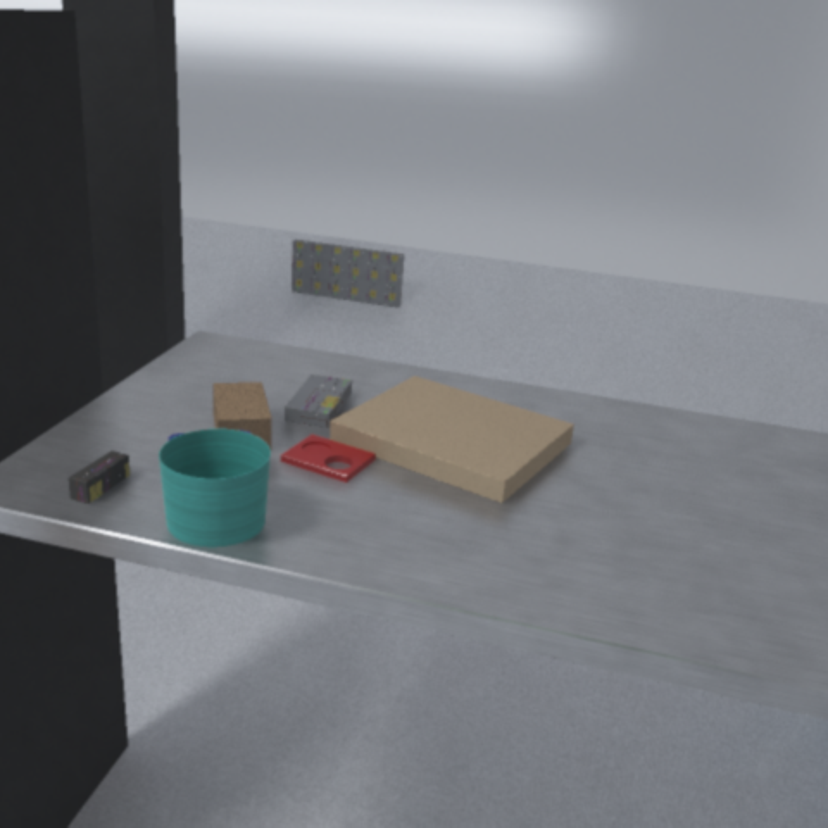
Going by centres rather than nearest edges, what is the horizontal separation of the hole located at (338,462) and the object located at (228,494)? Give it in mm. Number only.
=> 169
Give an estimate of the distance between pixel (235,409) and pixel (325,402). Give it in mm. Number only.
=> 133
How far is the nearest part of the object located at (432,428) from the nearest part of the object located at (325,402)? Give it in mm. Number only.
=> 22
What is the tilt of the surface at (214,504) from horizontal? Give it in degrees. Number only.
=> 87
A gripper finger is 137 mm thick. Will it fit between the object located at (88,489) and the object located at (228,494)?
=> Nope
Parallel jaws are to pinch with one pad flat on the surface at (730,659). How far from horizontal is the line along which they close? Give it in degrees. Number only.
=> 89
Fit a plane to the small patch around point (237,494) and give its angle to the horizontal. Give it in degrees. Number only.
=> 87
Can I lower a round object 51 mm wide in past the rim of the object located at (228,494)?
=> Yep
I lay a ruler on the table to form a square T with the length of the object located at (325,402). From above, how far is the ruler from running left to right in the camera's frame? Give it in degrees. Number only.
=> 9
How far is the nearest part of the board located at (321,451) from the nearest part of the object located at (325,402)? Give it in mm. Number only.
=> 40
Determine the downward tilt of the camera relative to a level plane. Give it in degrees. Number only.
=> 24
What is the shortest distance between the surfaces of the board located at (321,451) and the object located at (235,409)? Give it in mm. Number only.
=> 22
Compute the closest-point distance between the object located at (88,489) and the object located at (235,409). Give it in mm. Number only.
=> 104
